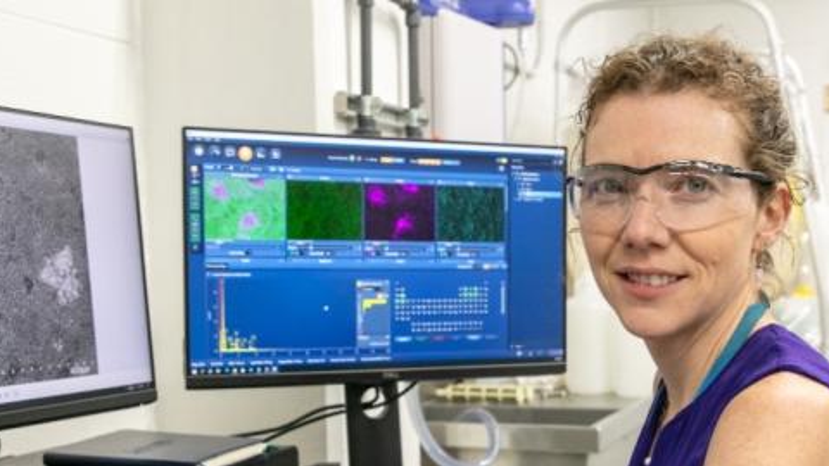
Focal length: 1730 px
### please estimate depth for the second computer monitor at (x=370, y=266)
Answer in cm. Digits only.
216

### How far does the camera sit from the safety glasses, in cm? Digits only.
157

